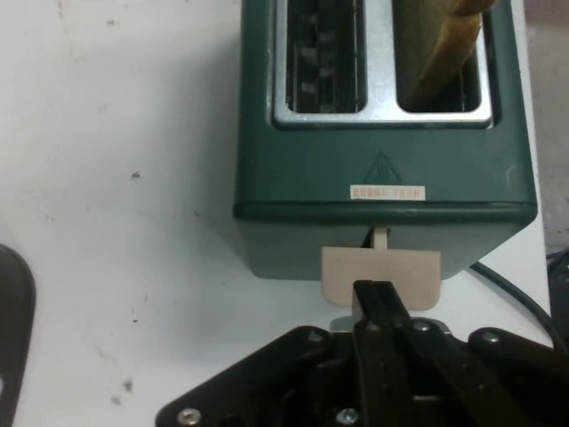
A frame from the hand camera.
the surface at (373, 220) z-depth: 224 millimeters.
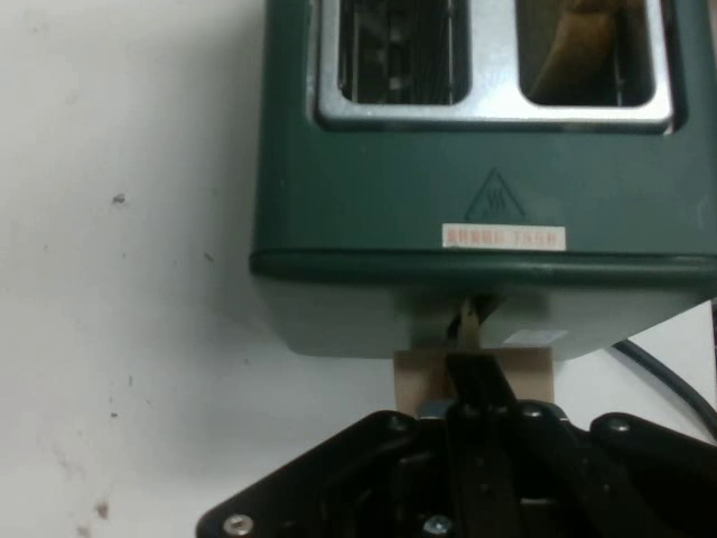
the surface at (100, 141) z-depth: 355 millimeters.
